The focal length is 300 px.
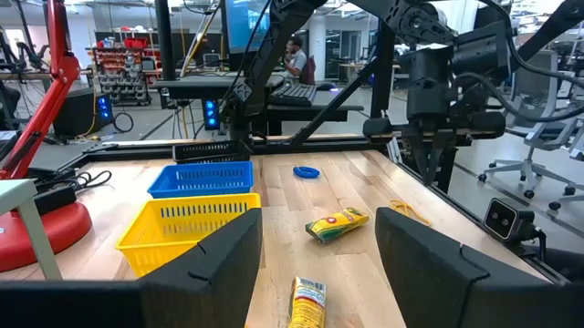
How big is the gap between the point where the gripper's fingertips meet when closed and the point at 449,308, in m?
0.052

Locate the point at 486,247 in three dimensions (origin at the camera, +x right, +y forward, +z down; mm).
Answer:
(254, 388, 107)

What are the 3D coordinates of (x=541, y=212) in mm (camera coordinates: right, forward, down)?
(1791, 2120, 332)

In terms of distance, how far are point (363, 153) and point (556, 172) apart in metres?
2.607

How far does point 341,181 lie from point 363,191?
0.060m

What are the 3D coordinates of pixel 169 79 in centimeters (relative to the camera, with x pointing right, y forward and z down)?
(-49.4, 116.1, -34.5)

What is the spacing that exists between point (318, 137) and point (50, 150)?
422.2 cm

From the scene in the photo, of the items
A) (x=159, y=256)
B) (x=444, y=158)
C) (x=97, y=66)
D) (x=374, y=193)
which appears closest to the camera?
(x=159, y=256)

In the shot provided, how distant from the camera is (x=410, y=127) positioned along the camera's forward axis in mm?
433

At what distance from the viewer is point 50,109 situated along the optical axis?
45.0 cm

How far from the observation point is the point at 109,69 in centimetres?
461.4

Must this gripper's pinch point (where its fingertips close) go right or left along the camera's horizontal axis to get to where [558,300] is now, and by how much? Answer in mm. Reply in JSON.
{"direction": "right", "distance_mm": 28}

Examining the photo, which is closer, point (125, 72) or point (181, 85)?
point (181, 85)

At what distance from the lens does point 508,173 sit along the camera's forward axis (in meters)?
2.763

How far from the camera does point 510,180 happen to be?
2610 millimetres

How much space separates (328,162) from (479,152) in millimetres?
3270

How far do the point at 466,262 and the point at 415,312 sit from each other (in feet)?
0.079

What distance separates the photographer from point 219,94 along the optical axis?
3.710 ft

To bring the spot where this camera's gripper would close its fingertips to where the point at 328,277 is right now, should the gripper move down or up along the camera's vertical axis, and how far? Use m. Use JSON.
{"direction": "down", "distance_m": 0.108}

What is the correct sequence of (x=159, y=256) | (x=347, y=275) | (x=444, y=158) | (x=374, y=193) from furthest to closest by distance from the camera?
(x=444, y=158) > (x=374, y=193) > (x=347, y=275) > (x=159, y=256)

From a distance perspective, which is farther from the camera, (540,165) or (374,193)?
(540,165)

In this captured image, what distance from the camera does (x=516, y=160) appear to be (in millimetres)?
2772

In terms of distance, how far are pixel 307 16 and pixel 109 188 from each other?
1.677 ft

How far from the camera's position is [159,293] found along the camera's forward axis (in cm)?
3.9

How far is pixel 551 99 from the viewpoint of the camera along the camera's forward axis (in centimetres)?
184.2

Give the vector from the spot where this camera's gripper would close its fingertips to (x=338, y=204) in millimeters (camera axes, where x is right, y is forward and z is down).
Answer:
(64, 396, 45)

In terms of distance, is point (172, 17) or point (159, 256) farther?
point (172, 17)
